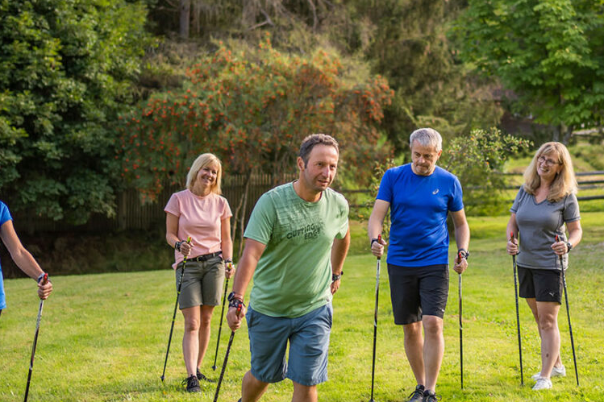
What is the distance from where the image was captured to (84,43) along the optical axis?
1996 centimetres

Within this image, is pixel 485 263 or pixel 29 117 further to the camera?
pixel 29 117

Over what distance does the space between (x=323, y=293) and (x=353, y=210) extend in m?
15.4

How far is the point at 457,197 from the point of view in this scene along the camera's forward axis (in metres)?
6.14

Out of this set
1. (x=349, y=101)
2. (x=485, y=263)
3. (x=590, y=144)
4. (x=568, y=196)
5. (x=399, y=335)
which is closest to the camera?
(x=568, y=196)

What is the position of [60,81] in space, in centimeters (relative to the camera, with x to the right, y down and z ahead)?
(-523, -264, 1931)

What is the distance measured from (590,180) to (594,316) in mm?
18553

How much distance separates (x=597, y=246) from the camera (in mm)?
16932

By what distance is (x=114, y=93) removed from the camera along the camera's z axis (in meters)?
21.2

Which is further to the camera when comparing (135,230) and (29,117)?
(135,230)

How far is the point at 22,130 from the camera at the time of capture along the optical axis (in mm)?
18776

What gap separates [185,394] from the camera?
7.02 m

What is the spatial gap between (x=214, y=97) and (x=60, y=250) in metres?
7.58

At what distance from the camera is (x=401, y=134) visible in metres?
26.7

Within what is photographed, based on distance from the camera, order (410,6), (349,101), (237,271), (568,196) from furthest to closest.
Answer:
(410,6) → (349,101) → (568,196) → (237,271)

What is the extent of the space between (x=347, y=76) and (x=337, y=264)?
53.2 ft

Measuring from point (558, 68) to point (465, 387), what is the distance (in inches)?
531

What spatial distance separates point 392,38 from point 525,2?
8718mm

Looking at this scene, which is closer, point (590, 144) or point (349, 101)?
point (349, 101)

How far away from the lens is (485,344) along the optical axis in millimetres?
8536

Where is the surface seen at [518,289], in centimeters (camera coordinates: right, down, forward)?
(180, 74, 690)

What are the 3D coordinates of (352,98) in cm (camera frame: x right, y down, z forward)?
(117, -233, 1913)

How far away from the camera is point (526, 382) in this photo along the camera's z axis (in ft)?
22.8
